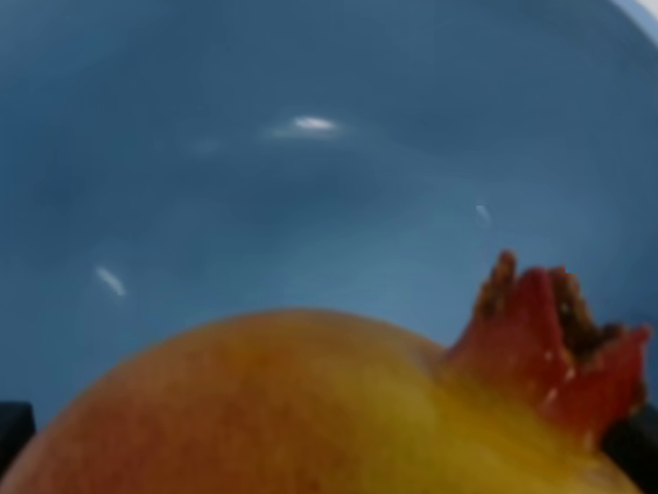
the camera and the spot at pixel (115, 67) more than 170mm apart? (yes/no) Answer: yes
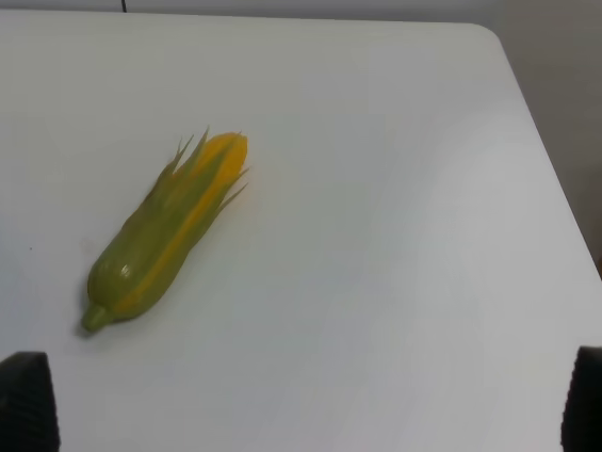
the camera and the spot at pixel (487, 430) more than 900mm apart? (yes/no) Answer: no
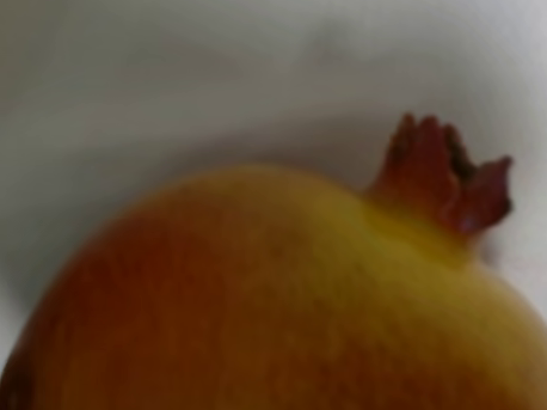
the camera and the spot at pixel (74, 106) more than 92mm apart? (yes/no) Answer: yes
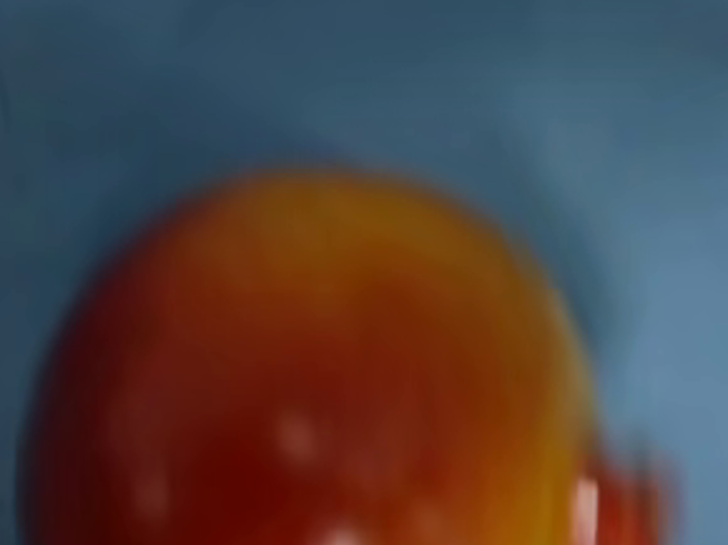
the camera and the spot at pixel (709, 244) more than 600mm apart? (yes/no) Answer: no
